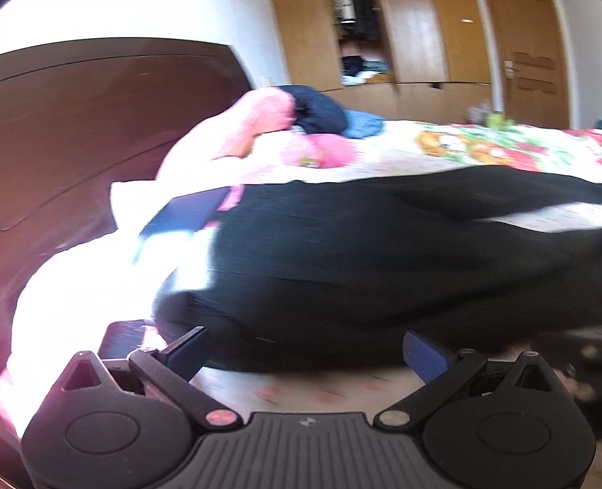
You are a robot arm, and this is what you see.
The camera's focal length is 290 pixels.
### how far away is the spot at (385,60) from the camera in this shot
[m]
1.973 metres

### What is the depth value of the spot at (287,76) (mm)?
2108 millimetres

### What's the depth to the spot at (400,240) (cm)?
30.3 centimetres

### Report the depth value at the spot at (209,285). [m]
0.296 metres

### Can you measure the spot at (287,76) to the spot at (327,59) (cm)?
35.2 centimetres

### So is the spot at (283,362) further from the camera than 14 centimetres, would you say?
yep

